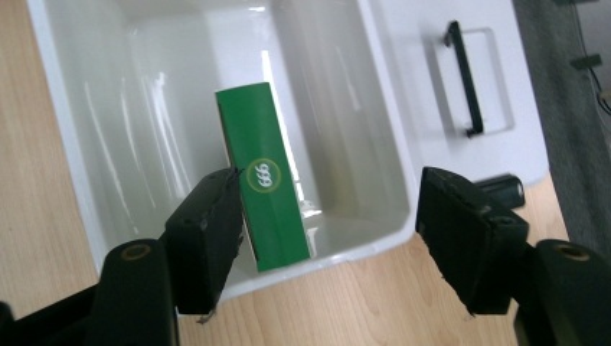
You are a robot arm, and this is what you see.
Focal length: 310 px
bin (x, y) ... (65, 136)
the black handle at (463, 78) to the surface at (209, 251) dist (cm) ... 27.8
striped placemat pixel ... Can't see any striped placemat.
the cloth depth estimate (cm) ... No cloth in view.
